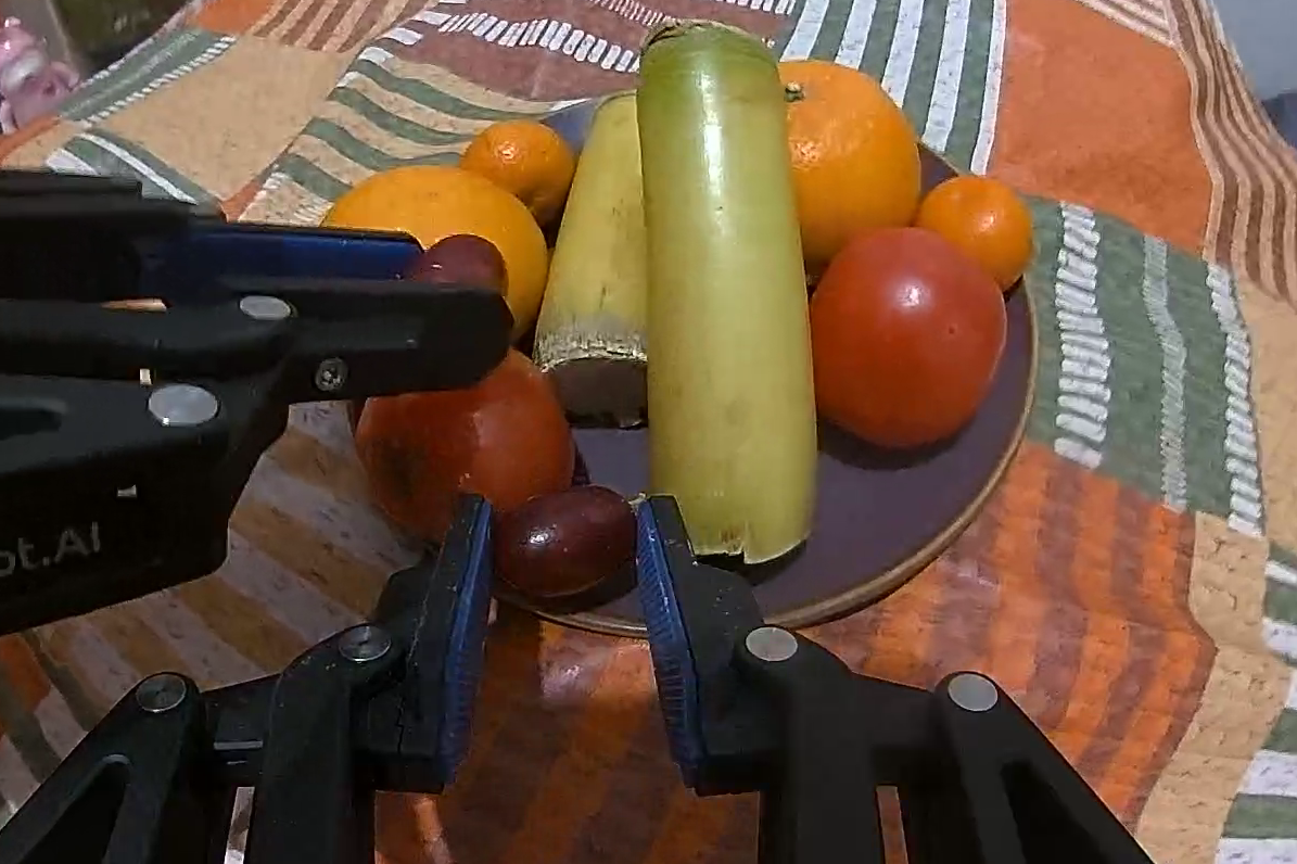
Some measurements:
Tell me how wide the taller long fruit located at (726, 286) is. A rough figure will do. Just about 3 centimeters.
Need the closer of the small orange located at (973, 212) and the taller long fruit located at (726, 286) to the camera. Should be the taller long fruit.
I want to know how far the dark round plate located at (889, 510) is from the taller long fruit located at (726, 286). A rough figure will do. Just about 6 centimeters.
